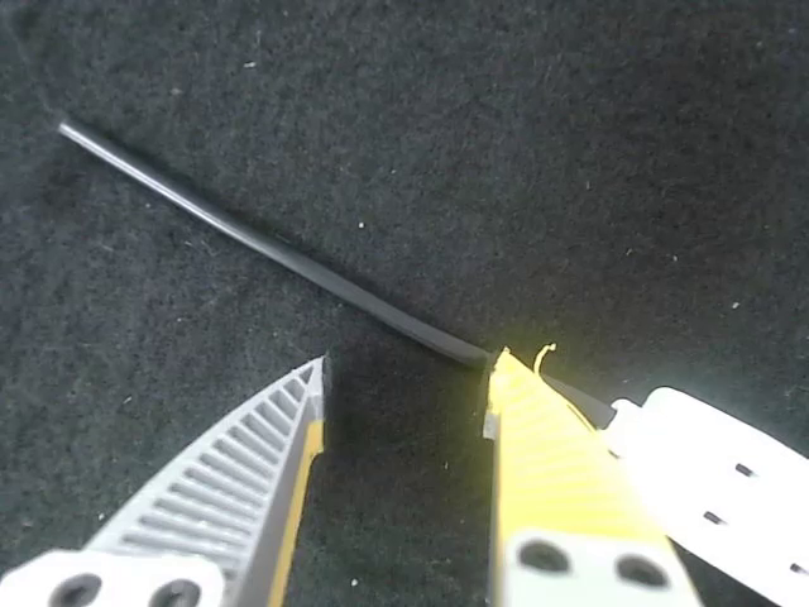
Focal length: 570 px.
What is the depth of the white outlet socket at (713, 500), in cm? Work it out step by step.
True size ≈ 2.8 cm
Endpoints: (684, 548), (756, 430)
Size in the image = √((756 − 684)² + (548 − 430)²) = 138 px
Depth = focal length × true size / size in the image = 570 × 2.8 / 138 = 11.6 cm
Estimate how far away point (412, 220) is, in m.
0.13
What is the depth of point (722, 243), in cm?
13.3
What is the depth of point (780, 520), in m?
0.12
